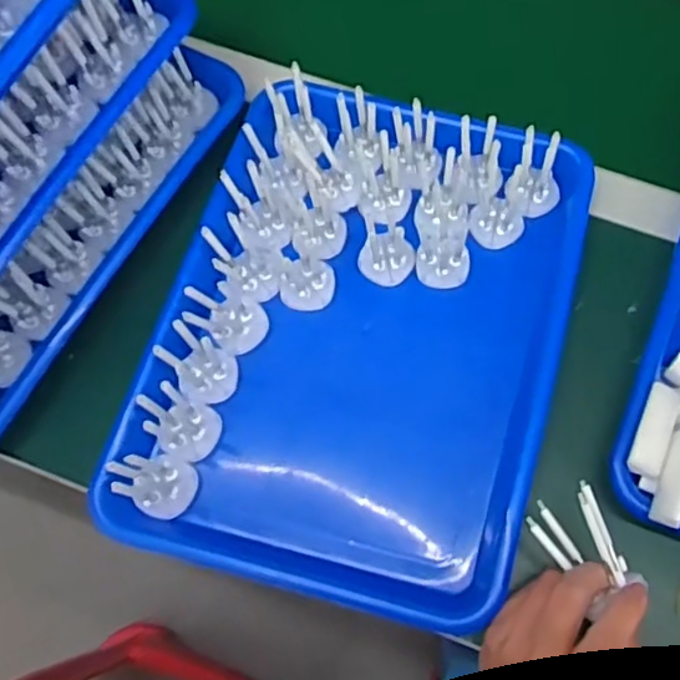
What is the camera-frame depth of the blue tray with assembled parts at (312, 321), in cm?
46.1
